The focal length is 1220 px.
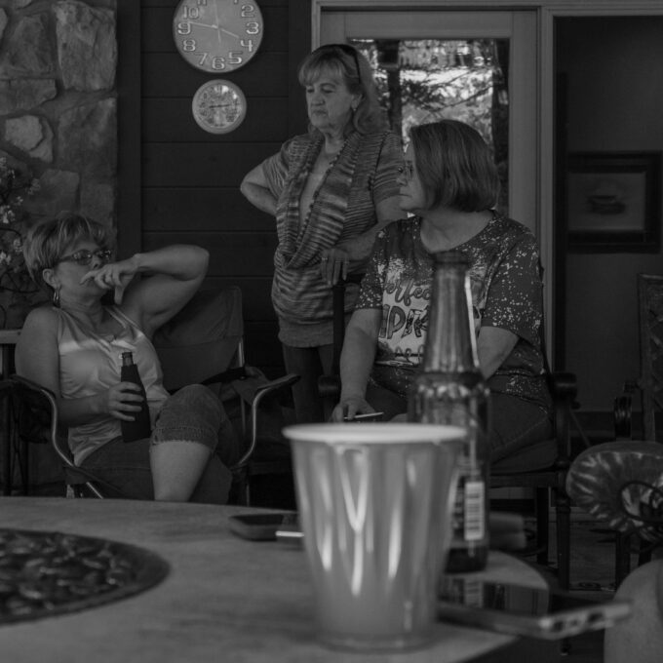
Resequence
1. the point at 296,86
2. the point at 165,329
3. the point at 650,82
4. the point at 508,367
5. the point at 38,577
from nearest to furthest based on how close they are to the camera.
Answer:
the point at 38,577, the point at 508,367, the point at 165,329, the point at 296,86, the point at 650,82

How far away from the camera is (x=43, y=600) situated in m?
0.99

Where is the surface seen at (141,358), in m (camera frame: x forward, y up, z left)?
(3.23, -0.07, 0.50)

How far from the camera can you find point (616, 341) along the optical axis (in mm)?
6680

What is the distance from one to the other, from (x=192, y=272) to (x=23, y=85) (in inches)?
53.5

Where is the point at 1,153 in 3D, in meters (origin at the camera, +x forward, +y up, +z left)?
(4.35, 0.63, 1.18)

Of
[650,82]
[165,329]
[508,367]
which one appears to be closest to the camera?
[508,367]

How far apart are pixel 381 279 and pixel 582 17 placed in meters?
2.01

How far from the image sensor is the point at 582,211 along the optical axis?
252 inches

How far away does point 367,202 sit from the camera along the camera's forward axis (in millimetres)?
3639

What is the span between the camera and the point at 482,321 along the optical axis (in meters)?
2.94

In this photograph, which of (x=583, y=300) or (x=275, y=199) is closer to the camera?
(x=275, y=199)

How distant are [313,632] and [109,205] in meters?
3.71

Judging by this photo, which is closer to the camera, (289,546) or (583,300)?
(289,546)

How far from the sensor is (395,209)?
11.8 feet

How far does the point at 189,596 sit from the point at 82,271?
2.33 meters

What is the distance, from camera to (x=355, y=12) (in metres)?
4.63

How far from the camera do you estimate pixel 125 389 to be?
9.64 ft

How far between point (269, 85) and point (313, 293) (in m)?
1.10

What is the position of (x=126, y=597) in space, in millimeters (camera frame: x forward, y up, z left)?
(993, -216, 167)

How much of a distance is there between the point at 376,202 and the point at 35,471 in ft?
5.07

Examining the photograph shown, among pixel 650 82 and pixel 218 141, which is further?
pixel 650 82

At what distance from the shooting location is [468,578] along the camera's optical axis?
109cm
